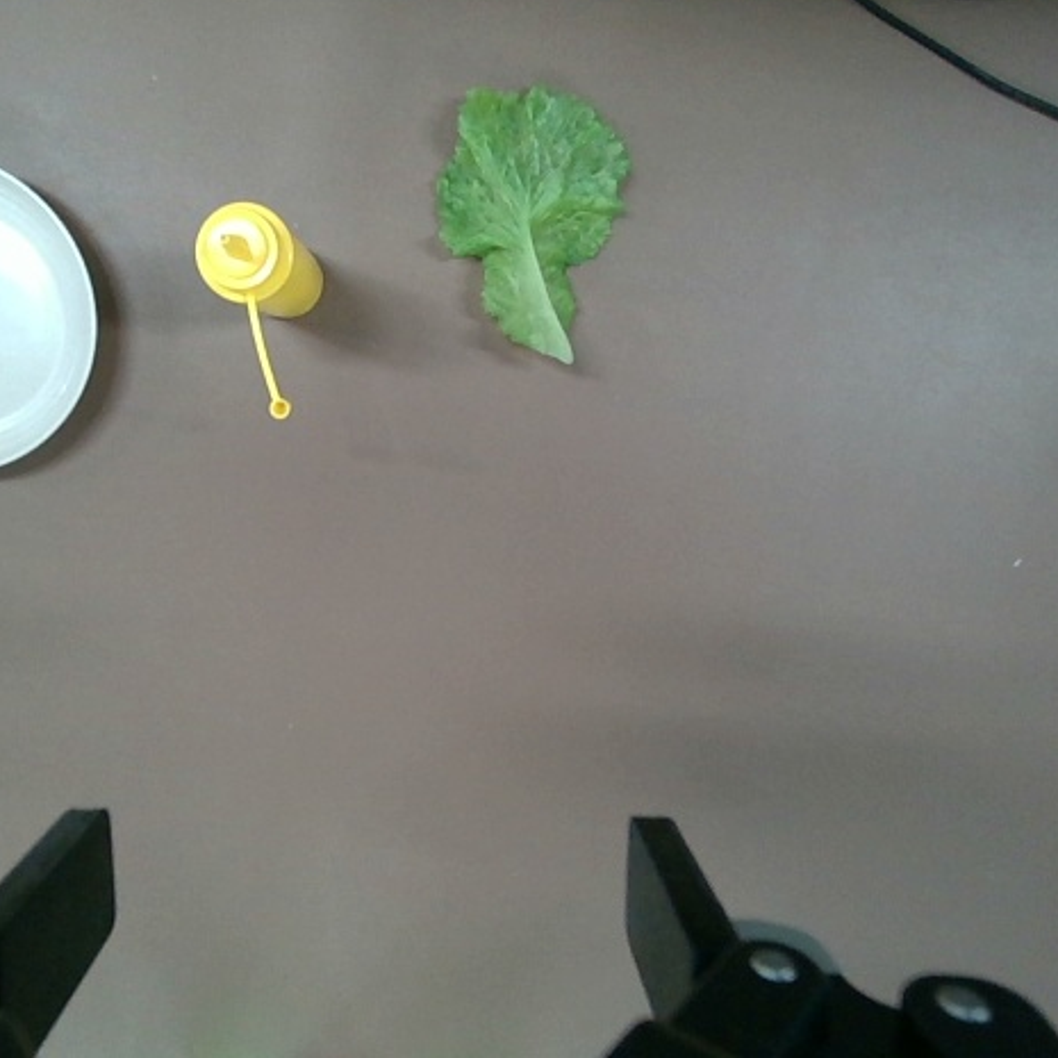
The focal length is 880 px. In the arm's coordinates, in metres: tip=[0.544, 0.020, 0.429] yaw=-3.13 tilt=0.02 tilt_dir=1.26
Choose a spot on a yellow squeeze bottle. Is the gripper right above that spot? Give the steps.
Yellow squeeze bottle: pixel (255, 262)
Going straight down, the gripper lands at: (418, 516)
Gap right in the image ≈ -0.072 m
Gap up in the image ≈ 0.145 m
Image right, in the arm's axes = (cos(yaw), sin(yaw)) = (cos(-3.13), sin(-3.13)) = (-1.000, -0.012)
Image up, in the arm's axes = (-sin(yaw), cos(yaw)) = (0.012, -1.000)
Move = gap right × image right + gap up × image up = -0.072 × (-1.000, -0.012) + 0.145 × (0.012, -1.000) = (0.074, -0.144) m
New position = tip + move = (0.544, 0.020) + (0.074, -0.144) = (0.618, -0.124) m
Distance to move = √(0.074² + (-0.144)²) = 0.162 m
Lined up (within 0.02 m)? 0.162 ≥ 0.02, so no
